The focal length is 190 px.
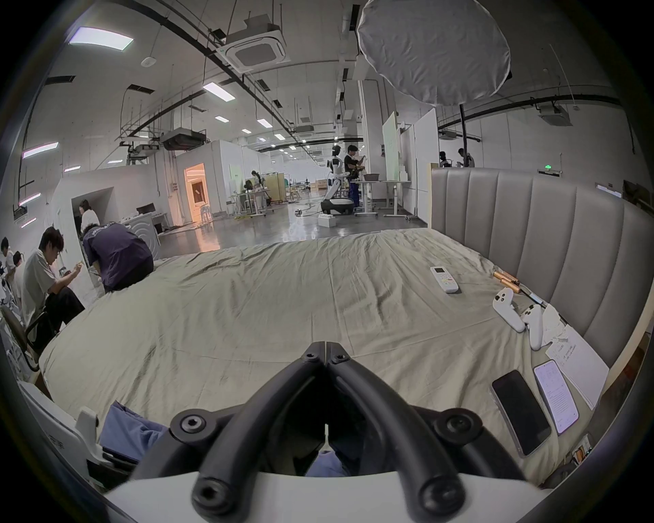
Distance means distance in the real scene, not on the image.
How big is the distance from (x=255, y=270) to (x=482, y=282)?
0.794 metres

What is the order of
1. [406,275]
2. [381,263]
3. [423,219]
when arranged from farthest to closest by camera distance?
1. [423,219]
2. [381,263]
3. [406,275]

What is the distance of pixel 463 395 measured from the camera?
207 millimetres

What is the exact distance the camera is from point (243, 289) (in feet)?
1.913

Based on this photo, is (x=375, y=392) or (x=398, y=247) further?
(x=398, y=247)

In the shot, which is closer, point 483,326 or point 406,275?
point 483,326

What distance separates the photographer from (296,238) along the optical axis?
2976 mm

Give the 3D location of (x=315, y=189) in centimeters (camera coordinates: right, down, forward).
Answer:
(-40.9, -259.5, 665.5)

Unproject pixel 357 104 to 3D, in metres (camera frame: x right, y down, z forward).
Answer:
(1.060, -5.477, 5.200)

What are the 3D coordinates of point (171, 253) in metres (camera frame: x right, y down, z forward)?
(-3.335, -0.186, 3.279)

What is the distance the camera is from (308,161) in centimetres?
647.6

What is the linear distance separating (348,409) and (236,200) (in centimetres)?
724.1

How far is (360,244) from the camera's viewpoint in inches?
34.19

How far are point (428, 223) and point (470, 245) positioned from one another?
1.268 ft

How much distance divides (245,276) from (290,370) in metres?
0.658

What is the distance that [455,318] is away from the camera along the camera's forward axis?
1.215 feet

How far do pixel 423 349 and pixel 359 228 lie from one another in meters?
2.885

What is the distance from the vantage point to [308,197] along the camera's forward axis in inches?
260.49

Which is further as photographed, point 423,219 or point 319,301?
point 423,219

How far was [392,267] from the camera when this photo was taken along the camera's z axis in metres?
0.631

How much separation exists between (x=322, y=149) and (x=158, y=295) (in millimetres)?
7155

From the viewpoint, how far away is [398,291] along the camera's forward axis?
50.0 centimetres

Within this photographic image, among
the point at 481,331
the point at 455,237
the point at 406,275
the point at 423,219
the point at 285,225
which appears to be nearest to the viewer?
the point at 481,331
